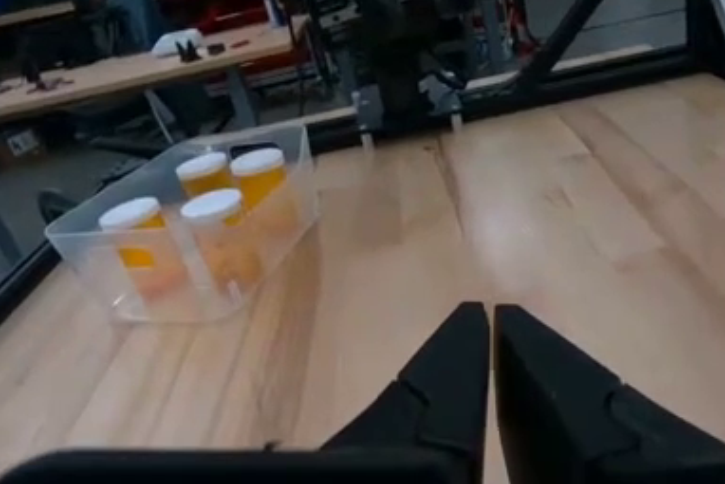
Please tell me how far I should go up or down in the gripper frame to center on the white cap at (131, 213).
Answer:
Down 9.2 cm
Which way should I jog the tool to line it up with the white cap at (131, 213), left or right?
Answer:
Left
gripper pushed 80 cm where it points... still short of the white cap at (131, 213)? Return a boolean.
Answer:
False
